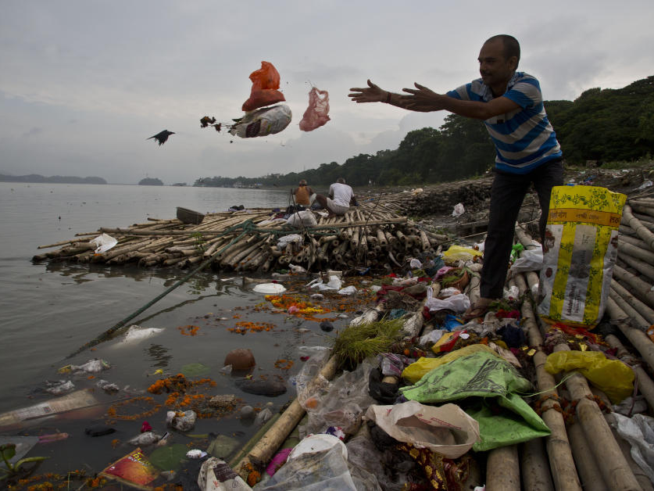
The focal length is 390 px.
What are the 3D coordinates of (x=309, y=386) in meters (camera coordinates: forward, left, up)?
(2.73, 0.13, -0.99)

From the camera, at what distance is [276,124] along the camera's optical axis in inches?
196

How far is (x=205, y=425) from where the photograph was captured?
2870mm

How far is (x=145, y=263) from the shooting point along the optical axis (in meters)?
7.95

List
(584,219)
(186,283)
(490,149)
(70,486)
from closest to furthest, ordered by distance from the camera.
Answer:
(70,486)
(584,219)
(186,283)
(490,149)

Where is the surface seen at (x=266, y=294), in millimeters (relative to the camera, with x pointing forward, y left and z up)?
(6331, 977, -793)

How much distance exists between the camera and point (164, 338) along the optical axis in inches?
180

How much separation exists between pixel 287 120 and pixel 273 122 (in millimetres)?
221

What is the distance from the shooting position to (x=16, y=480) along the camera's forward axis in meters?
2.32

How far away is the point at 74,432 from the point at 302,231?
5581 mm

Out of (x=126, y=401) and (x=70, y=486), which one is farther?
(x=126, y=401)

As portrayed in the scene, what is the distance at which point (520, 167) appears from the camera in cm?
308

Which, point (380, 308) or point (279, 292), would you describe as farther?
point (279, 292)

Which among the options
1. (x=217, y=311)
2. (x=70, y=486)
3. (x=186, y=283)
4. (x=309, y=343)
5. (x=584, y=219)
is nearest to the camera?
(x=70, y=486)

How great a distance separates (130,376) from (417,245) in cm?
605

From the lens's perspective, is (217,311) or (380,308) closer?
(380,308)

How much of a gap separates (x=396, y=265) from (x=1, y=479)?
645cm

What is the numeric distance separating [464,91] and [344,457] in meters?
2.74

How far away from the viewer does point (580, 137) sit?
28377mm

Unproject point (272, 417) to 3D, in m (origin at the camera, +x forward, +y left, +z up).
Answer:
(2.97, 0.42, -1.30)

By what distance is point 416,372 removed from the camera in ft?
8.33

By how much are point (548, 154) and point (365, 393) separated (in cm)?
222

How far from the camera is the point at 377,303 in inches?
205
